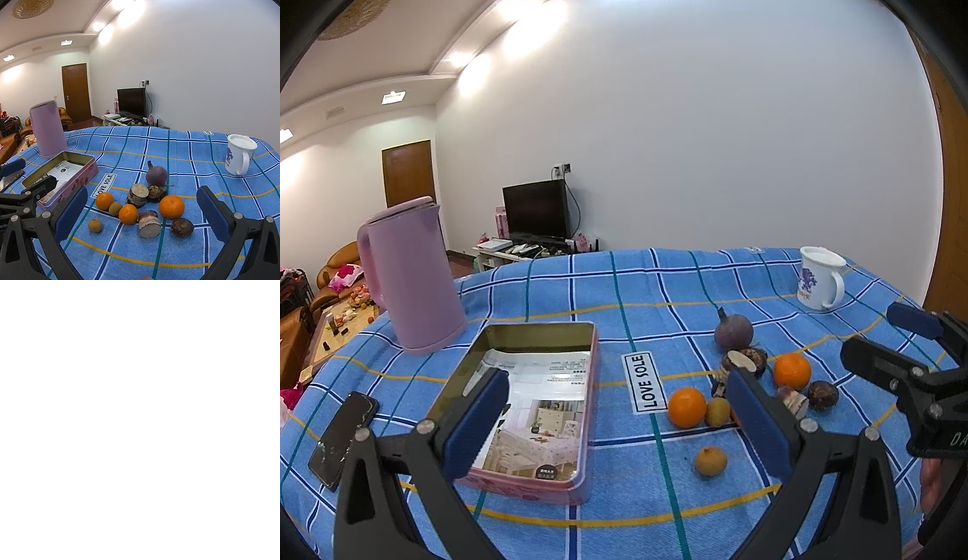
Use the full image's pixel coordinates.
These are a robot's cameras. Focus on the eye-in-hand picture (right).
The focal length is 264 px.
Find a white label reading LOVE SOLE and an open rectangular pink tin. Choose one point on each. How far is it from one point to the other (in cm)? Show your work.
White label reading LOVE SOLE: pixel (646, 381), depth ≈ 28.1 cm
Open rectangular pink tin: pixel (534, 401), depth ≈ 25.6 cm
Gap in the image plane ≈ 12.2 cm
Depth gap = 28.1 − 25.6 = 2.5 cm
Distance = √(gap in the image plane² + depth gap²) = √(12.2² + 2.5²) = 12.5 cm
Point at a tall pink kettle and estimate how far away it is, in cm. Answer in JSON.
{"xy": [408, 276], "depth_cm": 28.9}
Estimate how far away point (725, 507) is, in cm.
13.8
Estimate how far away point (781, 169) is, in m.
1.020
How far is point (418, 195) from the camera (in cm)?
307.9
